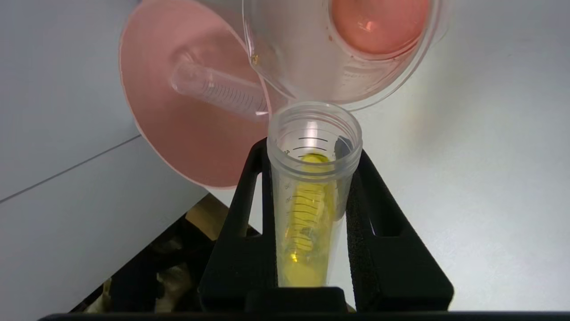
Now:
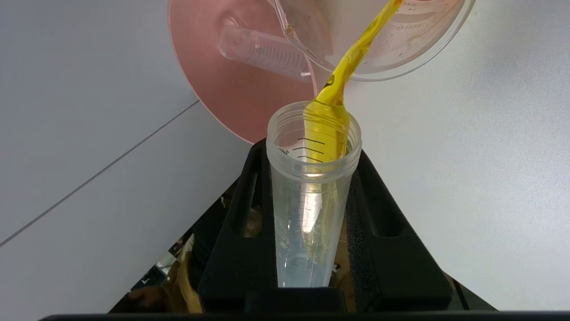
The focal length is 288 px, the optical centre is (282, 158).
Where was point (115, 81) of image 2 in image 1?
[40, 102]
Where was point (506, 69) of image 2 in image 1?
[434, 127]
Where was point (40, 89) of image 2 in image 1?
out of view
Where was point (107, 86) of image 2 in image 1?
[29, 106]
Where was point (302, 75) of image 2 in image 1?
[257, 114]
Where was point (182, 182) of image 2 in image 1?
[103, 228]
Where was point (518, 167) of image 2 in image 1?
[446, 216]
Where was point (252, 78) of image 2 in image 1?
[202, 116]
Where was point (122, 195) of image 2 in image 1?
[20, 240]
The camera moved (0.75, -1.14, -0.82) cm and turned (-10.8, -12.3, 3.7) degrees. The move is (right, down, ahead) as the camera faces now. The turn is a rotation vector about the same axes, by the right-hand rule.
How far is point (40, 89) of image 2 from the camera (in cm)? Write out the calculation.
In image 1: out of view, so can't triangulate
Depth by eye ≈ 24.1 cm
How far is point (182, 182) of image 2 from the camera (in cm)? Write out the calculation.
In image 1: (103, 228)
Lens distortion: small
With the camera's turn undone = (103, 228) rotated by (10.8, 12.3, -3.7) degrees = (186, 176)
Disparity in y = 176 - 182 = -6 px, too small to triangulate
Depth by eye ≈ 54.9 cm
